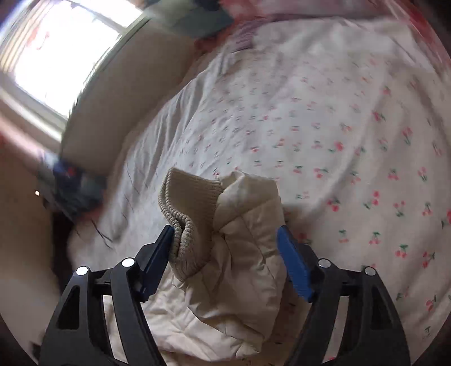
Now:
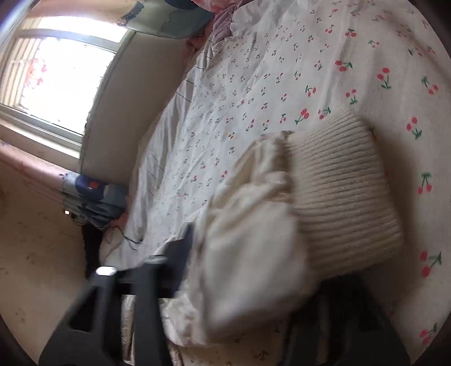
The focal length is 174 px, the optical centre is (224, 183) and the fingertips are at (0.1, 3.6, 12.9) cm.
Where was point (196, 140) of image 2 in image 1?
[206, 144]
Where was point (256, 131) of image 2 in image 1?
[285, 150]
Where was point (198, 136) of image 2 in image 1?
[208, 141]
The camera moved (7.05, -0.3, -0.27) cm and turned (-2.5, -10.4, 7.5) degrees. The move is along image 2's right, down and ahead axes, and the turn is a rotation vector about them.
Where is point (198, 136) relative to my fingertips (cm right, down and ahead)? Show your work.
In image 1: (208, 141)
Lens distortion: small
Without the rotation = (208, 141) rotated by (2.5, 10.4, -7.5) degrees = (234, 133)
Shift in x = 234 − 198 = 36 px
Pixels from centre = 234 − 224 = 10 px
Depth = (focal length × move right − pixels from centre × move ahead) / shift = (174 × 7.05 − 10 × (-0.27)) / 36 = (1226.7 − (-2.7)) / 36 = 1229.4 / 36 = 34.2 cm
Right of the camera ≈ -5.2 cm
Down from the camera ≈ -9.5 cm
From the fingertips = (right, down, depth) − fingertips = (-5.2, -9.5, 34.2) − (0.1, 3.6, 12.9) = (-5.3, -13.1, 21.3) cm
Between the fingers? no
